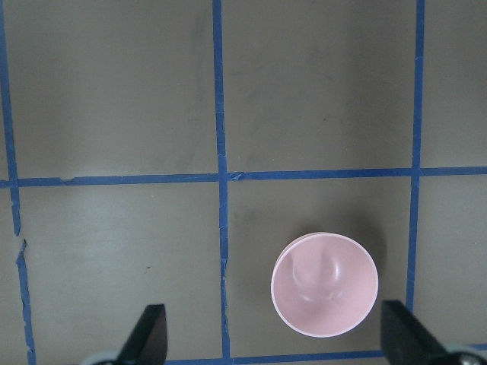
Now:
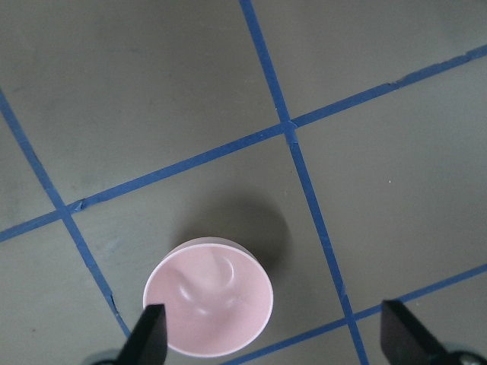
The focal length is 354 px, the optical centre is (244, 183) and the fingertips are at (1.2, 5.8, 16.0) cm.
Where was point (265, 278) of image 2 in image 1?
[373, 284]
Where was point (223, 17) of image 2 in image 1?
[399, 78]
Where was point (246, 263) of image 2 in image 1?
[358, 266]
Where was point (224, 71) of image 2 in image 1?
[385, 116]
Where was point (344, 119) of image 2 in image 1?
[460, 181]
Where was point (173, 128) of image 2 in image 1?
[333, 143]
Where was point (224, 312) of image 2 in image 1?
[317, 305]
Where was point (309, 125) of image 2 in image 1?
[432, 177]
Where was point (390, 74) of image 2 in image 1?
out of view
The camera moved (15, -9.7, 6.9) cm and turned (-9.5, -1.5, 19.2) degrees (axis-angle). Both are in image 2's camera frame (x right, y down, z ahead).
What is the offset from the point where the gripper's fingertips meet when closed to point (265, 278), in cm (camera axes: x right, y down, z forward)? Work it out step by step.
Same point in image 1: (373, 284)
Lens distortion: small
Corrected for the turn = (373, 284) rotated by (9.5, 1.5, -19.2) degrees = (397, 176)
Shift in x = 397 - 265 = 132 px
Pixels from centre = 397 - 244 = 153 px
Depth = (focal length · move right - pixels from centre · move ahead) / shift = (354 · 15 - 153 · 6.9) / 132 = (5310 - 1055.7) / 132 = 4254.3 / 132 = 32.2 cm
Right of the camera = (x - centre x) · depth / focal length = (265 - 244) · 32.2 / 354 = 1.9 cm
Down from the camera = (y - centre y) · depth / focal length = (278 - 183) · 32.2 / 354 = 8.6 cm
Offset = (right, down, depth) - fingertips = (1.9, 8.6, 32.2) - (1.2, 5.8, 16.0) = (0.7, 2.8, 16.2) cm
Between the fingers? no
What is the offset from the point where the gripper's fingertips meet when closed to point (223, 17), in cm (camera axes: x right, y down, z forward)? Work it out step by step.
Same point in image 1: (399, 78)
Lens distortion: small
Corrected for the turn = (399, 78) rotated by (9.5, 1.5, -19.2) degrees = (365, -43)
Shift in x = 365 - 223 = 142 px
Pixels from centre = 365 - 244 = 121 px
Depth = (focal length · move right - pixels from centre · move ahead) / shift = (354 · 15 - 121 · 6.9) / 142 = (5310 - 834.9) / 142 = 4475.1 / 142 = 31.5 cm
Right of the camera = (x - centre x) · depth / focal length = (223 - 244) · 31.5 / 354 = -1.9 cm
Down from the camera = (y - centre y) · depth / focal length = (17 - 183) · 31.5 / 354 = -14.8 cm
Offset = (right, down, depth) - fingertips = (-1.9, -14.8, 31.5) - (1.2, 5.8, 16.0) = (-3.1, -20.6, 15.5) cm
Between the fingers? no
